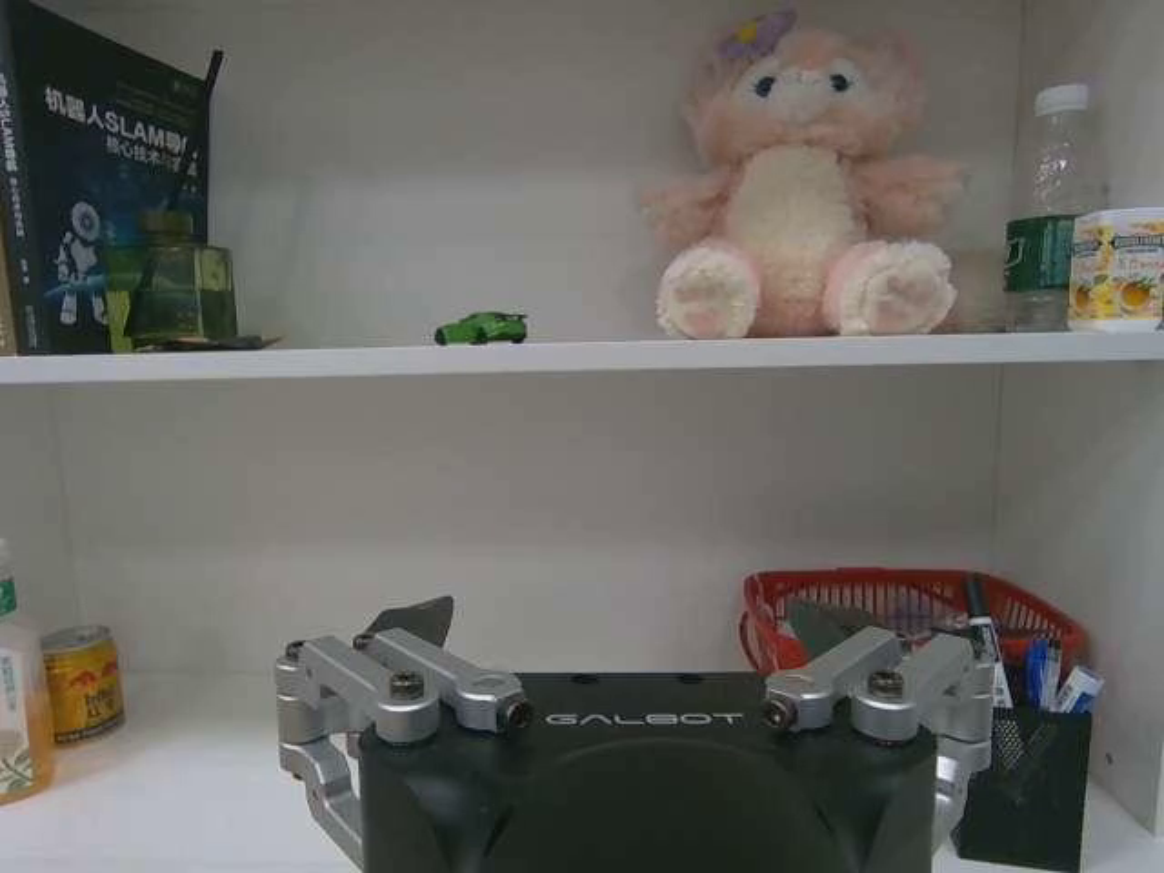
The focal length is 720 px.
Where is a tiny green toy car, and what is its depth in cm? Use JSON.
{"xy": [479, 328], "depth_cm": 51.8}
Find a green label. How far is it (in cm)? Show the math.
Pixel: (1037, 240)
Edge pixels: (1040, 217), (1040, 290)
Size in pixels = 290 - 217 = 73 px
Real size ~ 5.3 cm
Depth = focal length * real size / size in pixels = 720 * 5.3 / 73 = 52.3 cm
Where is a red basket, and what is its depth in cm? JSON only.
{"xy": [906, 601], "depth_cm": 70.1}
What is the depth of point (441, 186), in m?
0.69
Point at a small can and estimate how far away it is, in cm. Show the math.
Pixel: (82, 668)
Edge pixels: (77, 629), (92, 737)
Size in pixels = sqrt((92 - 77)**2 + (737 - 629)**2) = 109 px
Real size ~ 9.7 cm
Depth = focal length * real size / size in pixels = 720 * 9.7 / 109 = 64.1 cm
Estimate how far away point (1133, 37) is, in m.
0.50
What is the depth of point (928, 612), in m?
0.70
